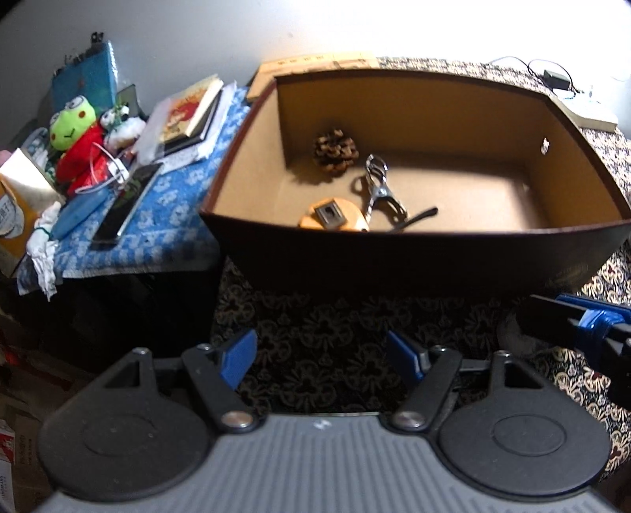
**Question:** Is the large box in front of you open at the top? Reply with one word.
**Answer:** Yes

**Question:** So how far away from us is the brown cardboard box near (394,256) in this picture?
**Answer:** The brown cardboard box near (394,256) sits about 166 mm away.

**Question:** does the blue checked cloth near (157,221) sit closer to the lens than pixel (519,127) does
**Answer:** No.

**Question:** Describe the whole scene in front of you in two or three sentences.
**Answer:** An open box, dark on the outside and tan inside, sits on a black and cream patterned cloth and holds a pinecone, a metal clip with a dark strap, and a round orange and yellow item. To the left, a blue and white cloth is crowded with a green plush toy, books and papers, a dark phone and other clutter. My black and grey gripper with blue parts is at the bottom, and a pale wall is behind everything.

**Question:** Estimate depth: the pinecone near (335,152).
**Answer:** 296 mm from the camera.

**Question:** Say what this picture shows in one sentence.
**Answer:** It shows a gripper with blue-tipped fingers in front of an open box with a few small objects inside, next to a cluttered surface covered with a blue and white cloth.

